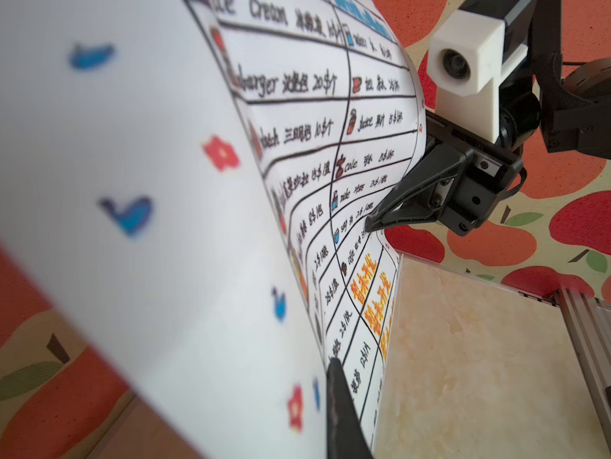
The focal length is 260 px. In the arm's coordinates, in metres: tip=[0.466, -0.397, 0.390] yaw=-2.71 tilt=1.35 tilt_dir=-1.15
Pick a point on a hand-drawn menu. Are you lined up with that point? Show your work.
Hand-drawn menu: at (314, 64)
Where the gripper would land if lowered vertically: below the image
Offset right in the image ≈ -0.008 m
Offset up in the image ≈ 0.052 m
Image right, in the arm's axes = (cos(yaw), sin(yaw)) = (cos(-2.71), sin(-2.71)) = (-0.908, -0.418)
Image up, in the arm's axes = (-sin(yaw), cos(yaw)) = (0.418, -0.908)
Move = offset right × image right + offset up × image up = -0.008 × (-0.908, -0.418) + 0.052 × (0.418, -0.908) = (0.029, -0.044) m
New position = tip + move = (0.466, -0.397) + (0.029, -0.044) = (0.495, -0.441) m
Length of the move = √(0.029² + (-0.044)²) = 0.053 m
Lined up (within 0.02 m)? 0.053 ≥ 0.02, so no
